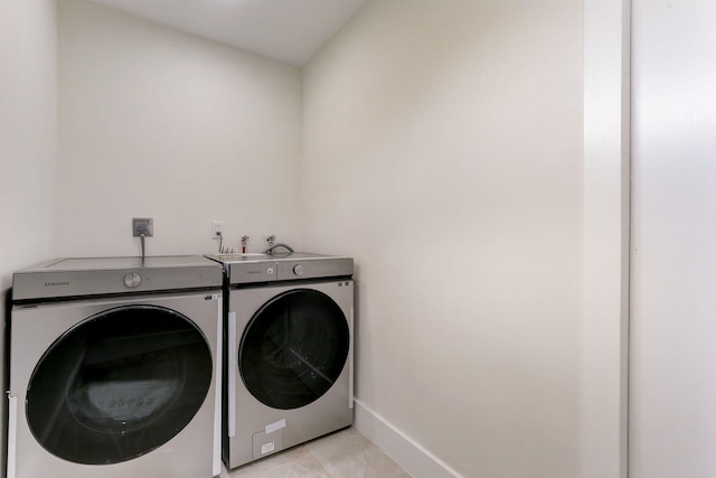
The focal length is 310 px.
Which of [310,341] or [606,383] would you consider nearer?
[606,383]

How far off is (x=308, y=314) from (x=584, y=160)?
4.34 ft

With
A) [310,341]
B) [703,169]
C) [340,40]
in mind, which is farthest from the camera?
[340,40]

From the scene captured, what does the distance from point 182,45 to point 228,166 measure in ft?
2.59

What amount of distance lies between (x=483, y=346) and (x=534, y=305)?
0.84 ft

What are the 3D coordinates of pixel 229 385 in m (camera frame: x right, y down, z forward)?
(-0.58, 0.66, 1.42)

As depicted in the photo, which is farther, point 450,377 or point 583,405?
point 450,377

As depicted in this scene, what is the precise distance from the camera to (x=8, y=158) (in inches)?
42.3

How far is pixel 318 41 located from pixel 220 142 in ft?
3.10

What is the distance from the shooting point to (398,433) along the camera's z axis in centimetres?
150

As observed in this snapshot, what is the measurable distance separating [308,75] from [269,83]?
301 millimetres

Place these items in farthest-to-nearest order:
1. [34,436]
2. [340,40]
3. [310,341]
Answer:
[340,40] → [310,341] → [34,436]

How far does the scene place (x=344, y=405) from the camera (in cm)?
174

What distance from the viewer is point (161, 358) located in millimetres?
1280

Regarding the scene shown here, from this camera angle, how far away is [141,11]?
6.02 feet

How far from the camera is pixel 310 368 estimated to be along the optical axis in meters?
1.65

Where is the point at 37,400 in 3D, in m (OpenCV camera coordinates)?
(-1.09, 0.55, 1.06)

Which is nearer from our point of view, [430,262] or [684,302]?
[684,302]

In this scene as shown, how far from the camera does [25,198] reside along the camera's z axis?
1.24m

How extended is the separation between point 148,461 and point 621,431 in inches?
64.0

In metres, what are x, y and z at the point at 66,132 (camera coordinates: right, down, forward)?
(-1.58, -0.58, 1.70)

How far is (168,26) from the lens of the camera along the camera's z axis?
1954 millimetres

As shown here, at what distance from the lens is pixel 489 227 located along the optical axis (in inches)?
44.6
